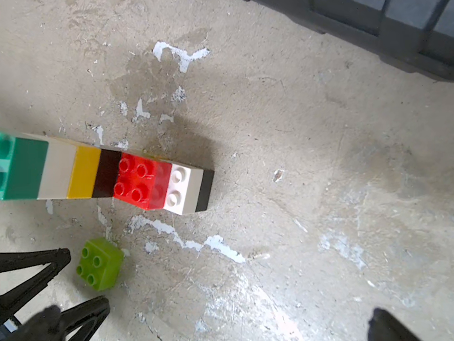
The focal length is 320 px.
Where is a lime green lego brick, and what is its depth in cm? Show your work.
Position in the image: (99, 258)
Edges: (80, 258), (119, 270)
Apparent size = sqrt((119 - 80)^2 + (270 - 258)^2) = 41 px
True size: about 3.7 cm
Depth = focal length * true size / apparent size = 320 * 3.7 / 41 = 28.9 cm
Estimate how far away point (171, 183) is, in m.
0.227
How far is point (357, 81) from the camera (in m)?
0.216
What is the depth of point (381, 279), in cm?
19.9
